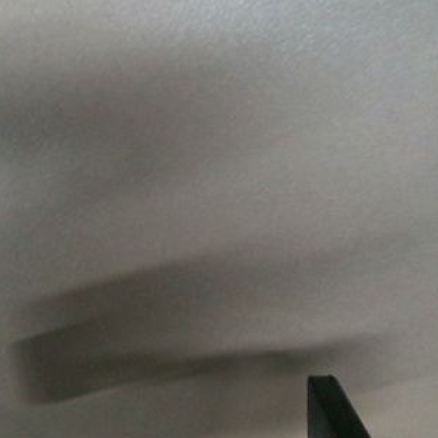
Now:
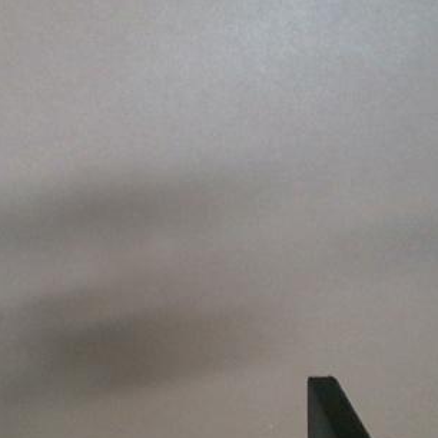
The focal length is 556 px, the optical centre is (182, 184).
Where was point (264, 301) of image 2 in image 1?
out of view
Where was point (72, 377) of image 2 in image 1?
out of view
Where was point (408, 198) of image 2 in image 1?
out of view
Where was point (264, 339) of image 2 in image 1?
out of view
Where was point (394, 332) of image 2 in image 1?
out of view
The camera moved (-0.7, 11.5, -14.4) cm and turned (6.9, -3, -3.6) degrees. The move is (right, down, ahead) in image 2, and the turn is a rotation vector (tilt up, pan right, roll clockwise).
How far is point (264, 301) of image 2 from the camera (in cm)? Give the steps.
Same point in image 1: out of view, so can't triangulate
Depth ~ 30.7 cm
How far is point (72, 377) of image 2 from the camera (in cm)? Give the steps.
Same point in image 1: out of view, so can't triangulate
Depth ~ 31.6 cm
